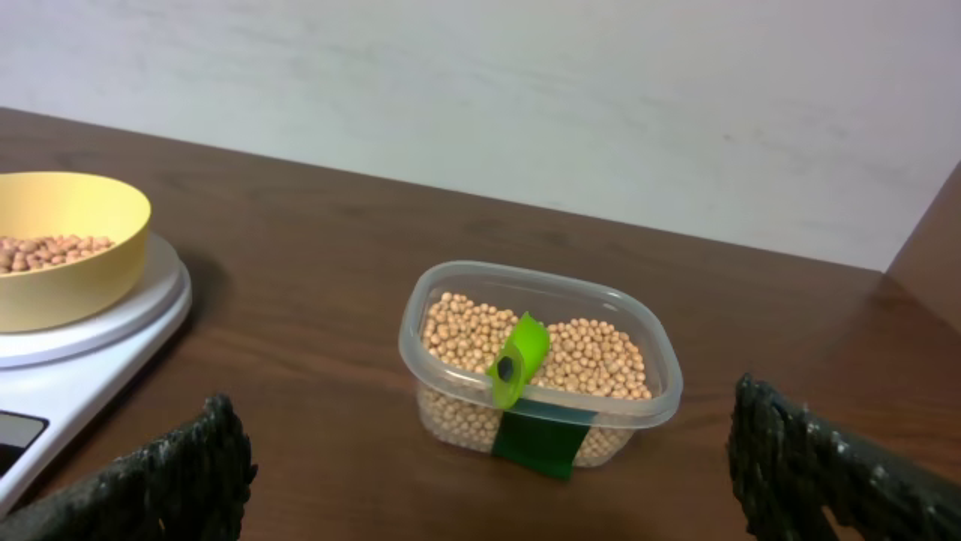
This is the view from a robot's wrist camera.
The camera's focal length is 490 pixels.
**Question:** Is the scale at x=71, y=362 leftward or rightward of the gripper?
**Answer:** Left

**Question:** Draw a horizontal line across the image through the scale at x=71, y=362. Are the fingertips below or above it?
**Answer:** Below

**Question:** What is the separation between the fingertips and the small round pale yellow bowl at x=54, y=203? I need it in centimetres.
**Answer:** Around 35.1 cm

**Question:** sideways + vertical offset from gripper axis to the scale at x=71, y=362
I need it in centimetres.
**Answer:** Left by 22.1 cm, down by 8.5 cm

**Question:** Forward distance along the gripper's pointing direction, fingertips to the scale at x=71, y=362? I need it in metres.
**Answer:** Around 0.144 m

